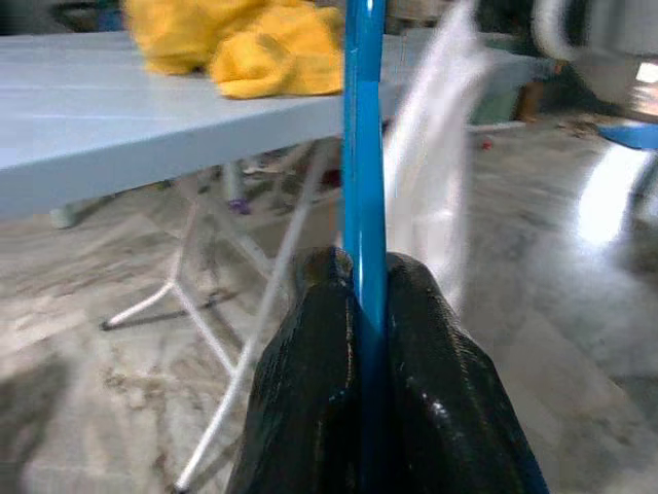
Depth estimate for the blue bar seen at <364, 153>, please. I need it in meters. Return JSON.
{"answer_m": 0.10}

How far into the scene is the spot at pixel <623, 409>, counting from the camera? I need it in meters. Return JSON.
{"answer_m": 0.99}

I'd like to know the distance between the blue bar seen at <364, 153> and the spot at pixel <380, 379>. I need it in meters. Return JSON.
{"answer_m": 0.05}

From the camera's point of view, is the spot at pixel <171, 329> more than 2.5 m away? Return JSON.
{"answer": false}

